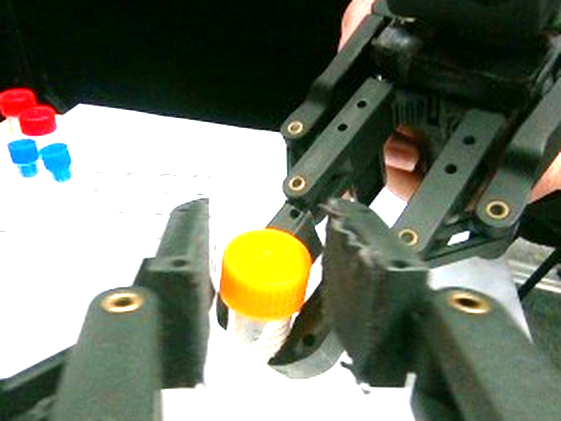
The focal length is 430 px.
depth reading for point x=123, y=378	50 millimetres
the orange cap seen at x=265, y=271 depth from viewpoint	95 millimetres
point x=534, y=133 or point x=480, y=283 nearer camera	Point x=534, y=133
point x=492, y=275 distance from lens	351 millimetres
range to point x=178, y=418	229 millimetres
